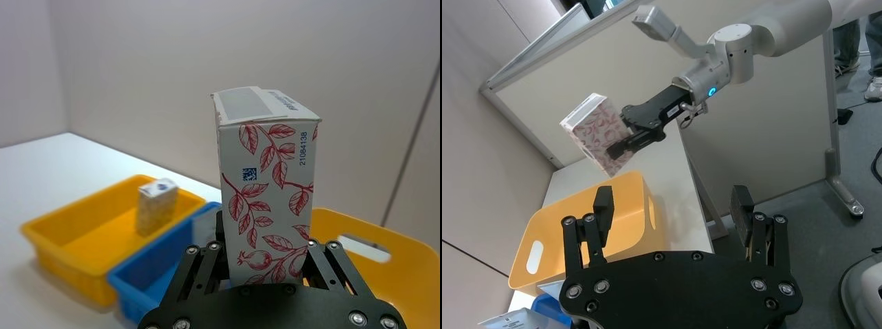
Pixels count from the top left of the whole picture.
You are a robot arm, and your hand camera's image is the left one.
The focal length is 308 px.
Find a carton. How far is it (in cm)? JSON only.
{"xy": [265, 202], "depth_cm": 11.9}
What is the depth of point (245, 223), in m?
0.123
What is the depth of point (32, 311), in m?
0.417
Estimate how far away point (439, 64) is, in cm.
45.6
